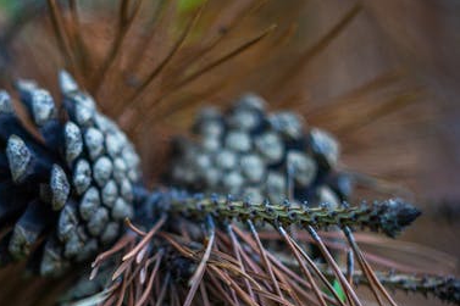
Q: Please estimate how far the small pine cone at (33,179) lies from the pine branch at (289,213). Give it in centimetres. Number only.
A: 5.4
Q: What's the range from the camera to the pine branch at (289,213)? Give it in centimetres. Number only.
A: 21.8
